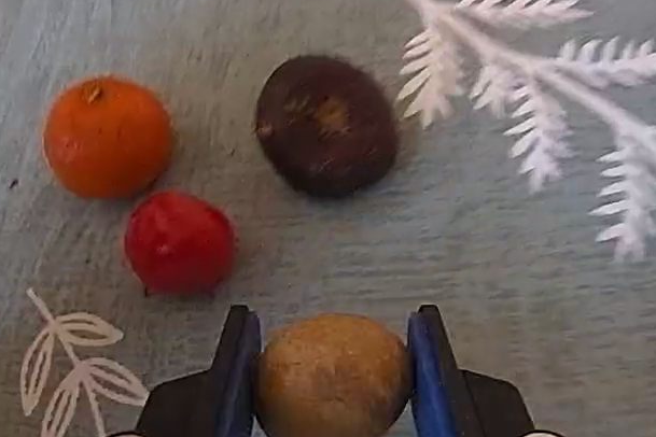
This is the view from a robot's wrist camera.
Query: If I want a cropped picture showing the red fruit at (176, 236) without the tan-brown round fruit at (332, 377), should I cut from the right or left side?
1) right 2) left
Result: 1)
Query: If the tan-brown round fruit at (332, 377) and the red fruit at (176, 236) swapped places, would the tan-brown round fruit at (332, 377) end up farther right in the picture?
1) yes 2) no
Result: 2)
Query: If a radar at the camera scanned the scene, which of the red fruit at (176, 236) or the tan-brown round fruit at (332, 377) would give the shorter echo delay?
1) the red fruit 2) the tan-brown round fruit
Result: 2)
